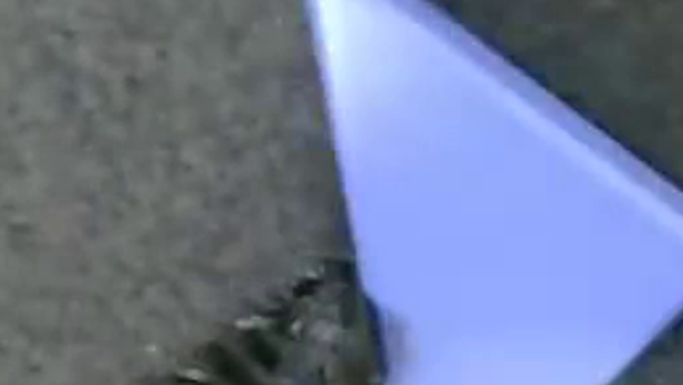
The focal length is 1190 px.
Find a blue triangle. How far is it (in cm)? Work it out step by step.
Location: (486, 201)
Opposite edges: (354, 247), (669, 184)
Size in pixels = √((669 − 354)² + (247 − 184)²) = 321 px
Actual size ≈ 3.1 cm
Distance from the camera = focal length × actual size / size in pixels = 1190 × 3.1 / 321 = 11.5 cm
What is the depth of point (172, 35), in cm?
11.3
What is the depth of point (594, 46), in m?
0.111
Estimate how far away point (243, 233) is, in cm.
12.1
